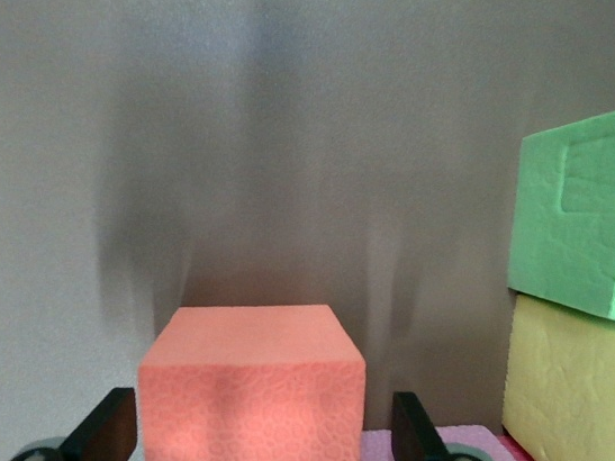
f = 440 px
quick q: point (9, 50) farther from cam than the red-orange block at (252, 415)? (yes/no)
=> yes
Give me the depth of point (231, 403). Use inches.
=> 4.3 in
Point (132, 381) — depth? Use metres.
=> 0.168 m
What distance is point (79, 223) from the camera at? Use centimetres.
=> 16.2 cm
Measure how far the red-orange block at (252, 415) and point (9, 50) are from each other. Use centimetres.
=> 15.2 cm
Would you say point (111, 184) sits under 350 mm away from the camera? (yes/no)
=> yes
